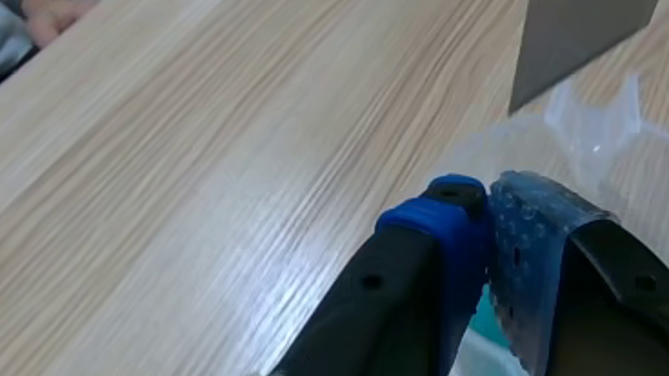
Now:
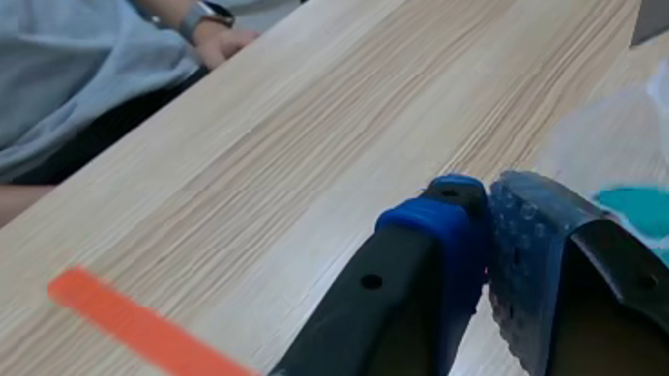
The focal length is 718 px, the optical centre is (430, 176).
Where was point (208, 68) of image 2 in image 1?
[39, 46]
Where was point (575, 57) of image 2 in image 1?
[464, 35]
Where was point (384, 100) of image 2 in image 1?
[227, 108]
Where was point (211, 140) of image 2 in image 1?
[2, 179]
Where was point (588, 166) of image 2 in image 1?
hidden
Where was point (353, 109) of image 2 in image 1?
[188, 123]
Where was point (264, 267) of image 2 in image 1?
[65, 367]
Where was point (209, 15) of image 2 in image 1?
out of view
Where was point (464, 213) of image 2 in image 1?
on the gripper
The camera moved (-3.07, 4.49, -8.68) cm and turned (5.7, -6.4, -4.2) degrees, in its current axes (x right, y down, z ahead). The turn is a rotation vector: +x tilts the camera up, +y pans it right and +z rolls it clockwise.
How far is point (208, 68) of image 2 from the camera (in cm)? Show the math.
In image 1: (39, 46)
Lens distortion: small
Without the rotation = (39, 46) rotated by (-5.7, 6.4, 4.2) degrees = (149, 100)
Parallax in x = 149 - 208 = -59 px
Pixels from centre = 149 - 430 = -281 px
Depth = (focal length · move right - pixels from centre · move ahead) / parallax = (718 · (-3.07) - (-281) · (-8.68)) / (-59) = (-2204.26 - 2439.08) / (-59) = -4643.34 / (-59) = 78.7 cm
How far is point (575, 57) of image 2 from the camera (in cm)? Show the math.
In image 1: (464, 35)
Lens distortion: small
Without the rotation = (464, 35) rotated by (-5.7, 6.4, 4.2) degrees = (552, 113)
Parallax in y = 113 - 57 = 56 px
Pixels from centre = 113 - 176 = -63 px
Depth = (focal length · move down - pixels from centre · move ahead) / parallax = (718 · 4.49 - (-63) · (-8.68)) / 56 = (3223.82 - 546.84) / 56 = 2676.98 / 56 = 47.8 cm
